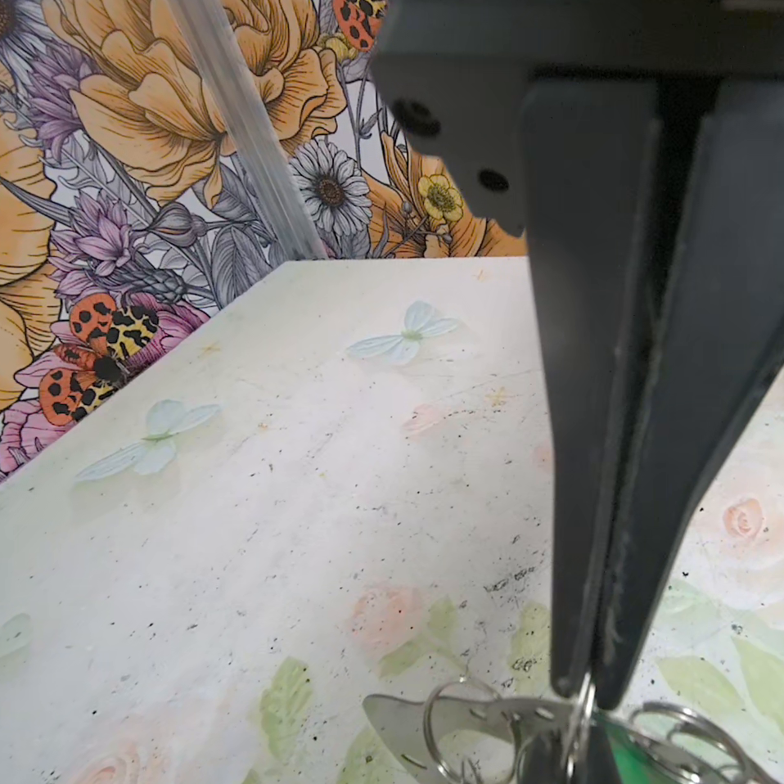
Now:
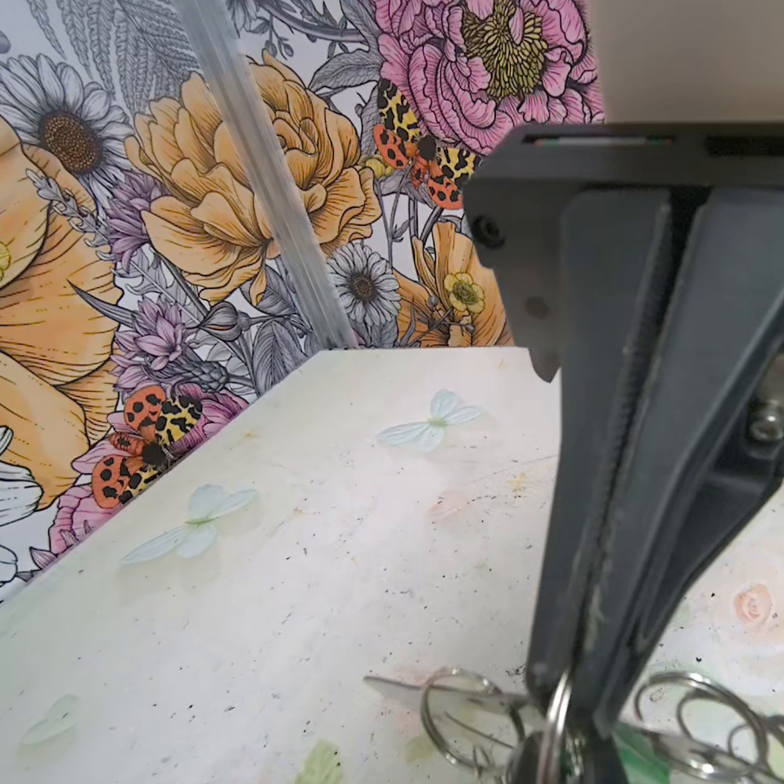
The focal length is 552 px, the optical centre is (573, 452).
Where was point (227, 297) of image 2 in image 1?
[179, 197]
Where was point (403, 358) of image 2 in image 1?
[375, 268]
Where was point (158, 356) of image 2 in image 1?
[103, 260]
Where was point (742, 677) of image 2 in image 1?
[730, 591]
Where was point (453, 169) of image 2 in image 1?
hidden
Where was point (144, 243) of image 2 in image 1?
[76, 129]
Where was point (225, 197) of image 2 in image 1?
[168, 80]
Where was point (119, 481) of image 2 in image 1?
[70, 397]
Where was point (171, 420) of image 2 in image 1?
[124, 332]
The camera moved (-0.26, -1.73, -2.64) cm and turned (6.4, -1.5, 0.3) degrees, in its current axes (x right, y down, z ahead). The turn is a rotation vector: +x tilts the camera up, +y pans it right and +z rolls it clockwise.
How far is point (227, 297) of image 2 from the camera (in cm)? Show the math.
Same point in image 1: (179, 197)
Lens distortion: small, but non-square pixels can throw off triangulation
Depth by eye ≈ 74.2 cm
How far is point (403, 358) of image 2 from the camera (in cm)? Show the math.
Same point in image 1: (375, 268)
Lens distortion: small, but non-square pixels can throw off triangulation
Depth by eye ≈ 76.8 cm
